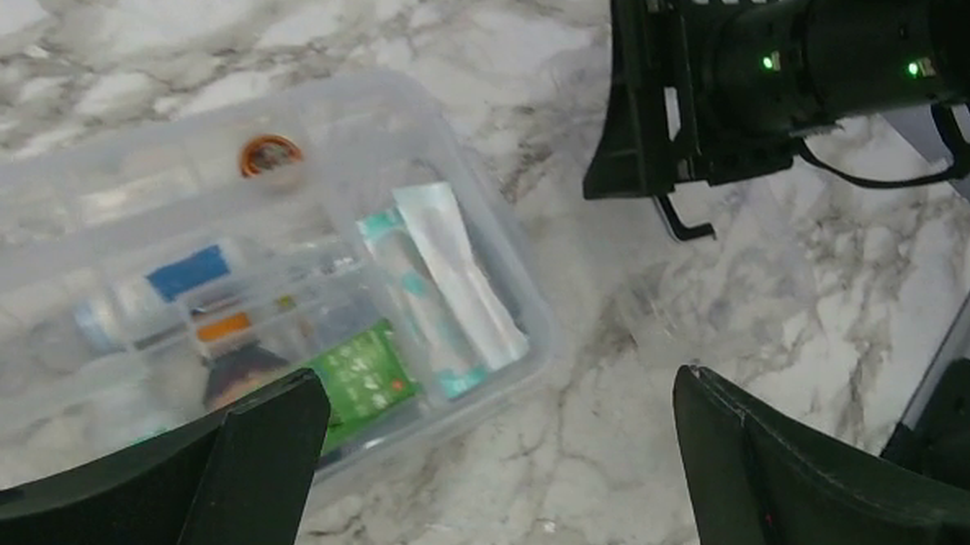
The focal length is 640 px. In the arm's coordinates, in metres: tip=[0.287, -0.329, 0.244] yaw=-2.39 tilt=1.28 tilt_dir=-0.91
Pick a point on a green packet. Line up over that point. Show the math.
Green packet: pixel (365, 378)
Where the gripper would land: (388, 489)
Gap right in the picture ≈ -0.024 m
Gap up in the picture ≈ 0.025 m
Picture right, in the arm's axes = (cos(yaw), sin(yaw)) = (cos(-2.39), sin(-2.39)) = (-0.731, -0.683)
Picture up, in the arm's axes = (-sin(yaw), cos(yaw)) = (0.683, -0.731)
Move = gap right × picture right + gap up × picture up = -0.024 × (-0.731, -0.683) + 0.025 × (0.683, -0.731) = (0.035, -0.002) m
Target = tip + move = (0.287, -0.329) + (0.035, -0.002) = (0.322, -0.331) m
Distance to move = √(0.035² + (-0.002)²) = 0.035 m
Lined up before moving (within 0.02 m)? 0.035 ≥ 0.02, so no
